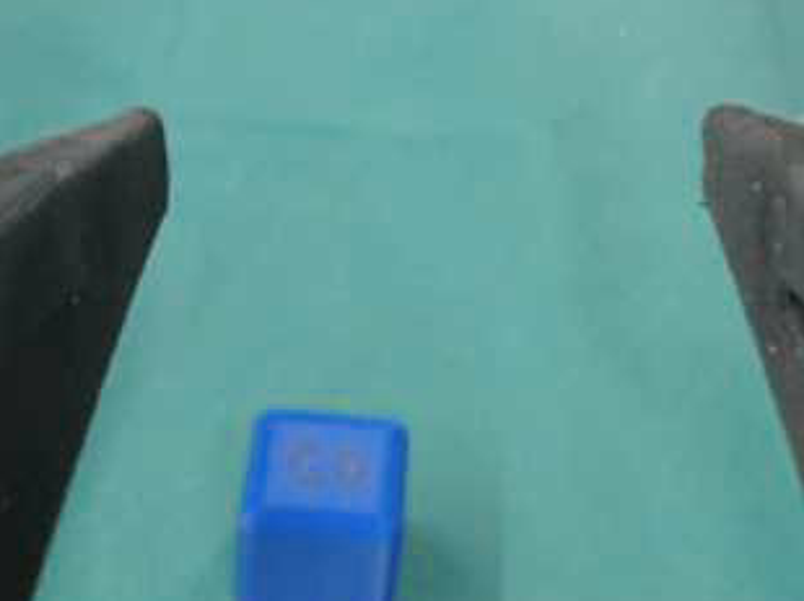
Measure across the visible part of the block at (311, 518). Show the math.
Real size: about 3.7 cm
Opposite edges: (240, 514), (403, 525)
Size in the image = sqrt((403 - 240)^2 + (525 - 514)^2) = 163 px
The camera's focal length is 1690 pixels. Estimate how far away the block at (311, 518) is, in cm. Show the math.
Depth = focal length * real size / size in the image = 1690 * 3.7 / 163 = 38.4 cm
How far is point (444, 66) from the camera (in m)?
0.587
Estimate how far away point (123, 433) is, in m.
0.435
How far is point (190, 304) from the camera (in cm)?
47.6
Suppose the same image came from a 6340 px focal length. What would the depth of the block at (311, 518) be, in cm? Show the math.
Depth = focal length * real size / size in the image = 6340 * 3.7 / 163 = 143.9 cm
